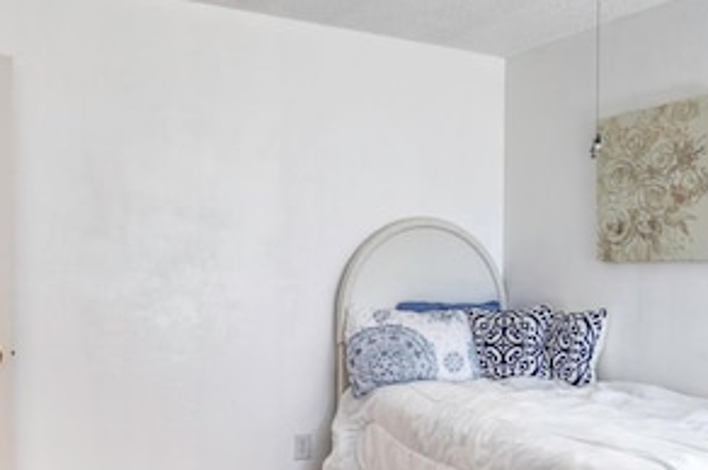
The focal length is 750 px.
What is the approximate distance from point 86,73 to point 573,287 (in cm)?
234

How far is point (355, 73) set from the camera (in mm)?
3685

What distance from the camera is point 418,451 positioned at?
2.78 meters

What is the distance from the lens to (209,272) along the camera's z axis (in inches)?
131

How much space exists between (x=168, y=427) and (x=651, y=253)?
217 cm

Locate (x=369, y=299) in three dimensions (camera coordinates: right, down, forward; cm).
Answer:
(9, 31, 364)

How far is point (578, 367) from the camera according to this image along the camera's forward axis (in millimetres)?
3200

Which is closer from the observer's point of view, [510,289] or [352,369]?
[352,369]

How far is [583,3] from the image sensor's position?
126 inches

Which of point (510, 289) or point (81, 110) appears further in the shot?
point (510, 289)

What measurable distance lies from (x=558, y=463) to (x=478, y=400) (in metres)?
0.62

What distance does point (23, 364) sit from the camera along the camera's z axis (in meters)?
3.01

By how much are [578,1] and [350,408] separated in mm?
2020

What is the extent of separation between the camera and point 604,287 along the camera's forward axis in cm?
338

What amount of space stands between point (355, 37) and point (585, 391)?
6.47 ft

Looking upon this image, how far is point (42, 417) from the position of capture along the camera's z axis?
304 cm

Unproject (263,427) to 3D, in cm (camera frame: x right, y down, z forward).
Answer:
(-39, 87, 342)

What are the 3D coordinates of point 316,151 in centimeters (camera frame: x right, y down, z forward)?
(-16, -39, 357)

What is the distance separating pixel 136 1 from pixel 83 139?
617mm

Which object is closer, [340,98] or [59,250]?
[59,250]

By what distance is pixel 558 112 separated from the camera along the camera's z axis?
12.1ft
